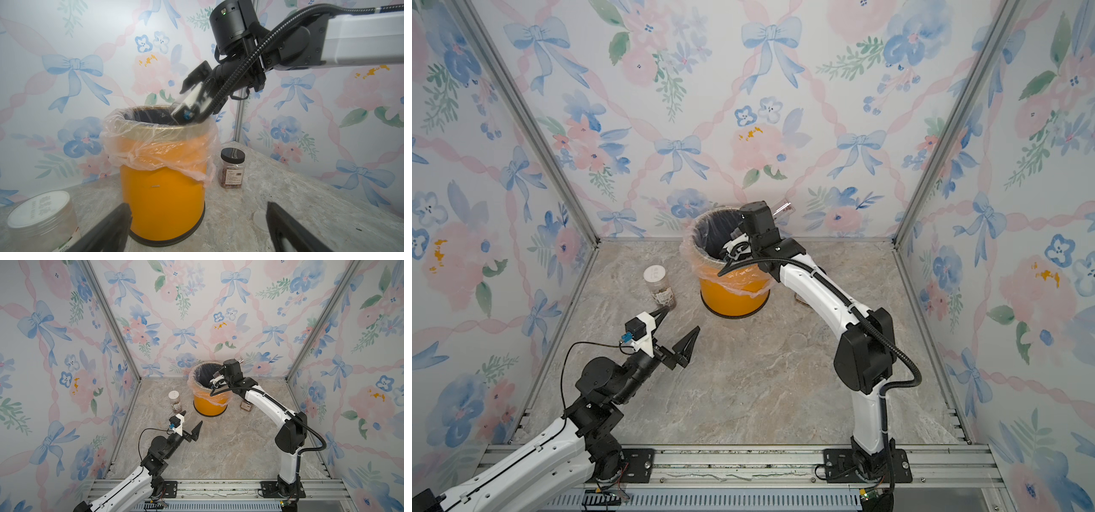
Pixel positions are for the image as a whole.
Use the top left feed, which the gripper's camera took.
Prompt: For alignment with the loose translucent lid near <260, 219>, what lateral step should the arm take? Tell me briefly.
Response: Looks like 6.7 inches to the right.

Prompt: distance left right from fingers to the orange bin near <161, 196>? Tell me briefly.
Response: Approximately 3.0 inches to the left.

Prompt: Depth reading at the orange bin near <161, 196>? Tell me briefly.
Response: 11.3 inches or so.

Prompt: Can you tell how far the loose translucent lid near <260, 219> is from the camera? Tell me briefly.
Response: I'd say 15.4 inches.

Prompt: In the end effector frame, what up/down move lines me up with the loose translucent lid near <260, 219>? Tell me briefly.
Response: A correction of 11.9 inches down.

